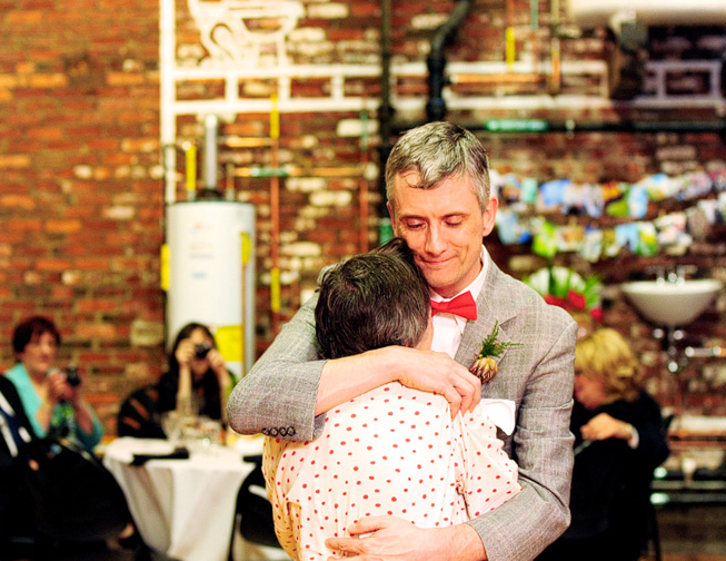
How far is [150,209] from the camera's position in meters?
5.86

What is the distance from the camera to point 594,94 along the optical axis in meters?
5.58

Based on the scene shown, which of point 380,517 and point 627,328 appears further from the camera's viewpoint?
point 627,328

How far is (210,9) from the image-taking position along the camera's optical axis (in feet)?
19.1

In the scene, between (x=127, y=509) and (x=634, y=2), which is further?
(x=634, y=2)

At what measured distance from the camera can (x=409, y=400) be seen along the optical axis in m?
1.46

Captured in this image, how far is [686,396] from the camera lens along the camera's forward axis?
5.52m

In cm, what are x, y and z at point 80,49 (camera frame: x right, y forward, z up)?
(-156, 591, 127)

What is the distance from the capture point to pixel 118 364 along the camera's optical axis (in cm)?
588

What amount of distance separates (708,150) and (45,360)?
349 centimetres

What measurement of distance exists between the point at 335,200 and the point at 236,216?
2.08 ft

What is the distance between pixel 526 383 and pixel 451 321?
158 mm

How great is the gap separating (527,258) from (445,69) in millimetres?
1095

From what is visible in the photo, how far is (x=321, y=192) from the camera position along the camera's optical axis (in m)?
5.74

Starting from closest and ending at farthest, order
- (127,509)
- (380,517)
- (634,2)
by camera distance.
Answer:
(380,517) → (127,509) → (634,2)

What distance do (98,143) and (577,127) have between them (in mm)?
2610

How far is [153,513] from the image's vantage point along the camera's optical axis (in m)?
3.81

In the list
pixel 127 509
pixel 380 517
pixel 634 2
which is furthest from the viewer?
pixel 634 2

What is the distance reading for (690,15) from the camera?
5059 mm

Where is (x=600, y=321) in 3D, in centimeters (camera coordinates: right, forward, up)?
(124, 549, -21)

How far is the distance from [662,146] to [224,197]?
2.34m

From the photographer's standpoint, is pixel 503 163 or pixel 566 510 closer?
pixel 566 510

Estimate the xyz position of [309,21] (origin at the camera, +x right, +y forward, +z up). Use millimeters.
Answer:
(-288, 5755, 1397)
